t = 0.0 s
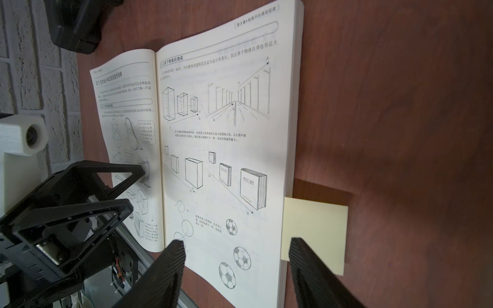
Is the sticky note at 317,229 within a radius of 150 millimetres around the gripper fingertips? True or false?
True
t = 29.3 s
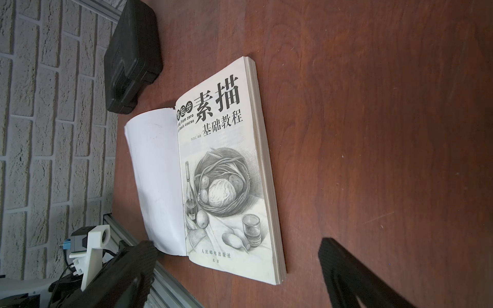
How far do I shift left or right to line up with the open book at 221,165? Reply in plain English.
From here, 27 millimetres left.
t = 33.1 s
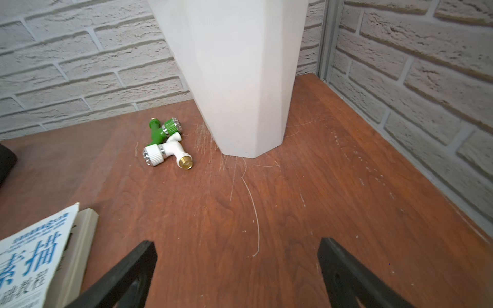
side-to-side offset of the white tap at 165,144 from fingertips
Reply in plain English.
Estimate: 148 millimetres left.
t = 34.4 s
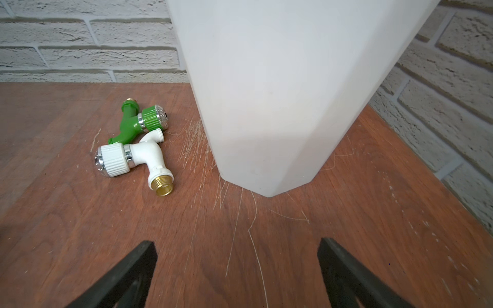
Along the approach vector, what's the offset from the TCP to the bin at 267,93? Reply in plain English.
Something like 52 millimetres.
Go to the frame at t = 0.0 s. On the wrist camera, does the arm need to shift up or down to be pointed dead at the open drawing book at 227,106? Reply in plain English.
Up in the wrist-cam view.
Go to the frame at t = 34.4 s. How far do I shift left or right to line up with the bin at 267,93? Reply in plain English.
17 millimetres right or so.
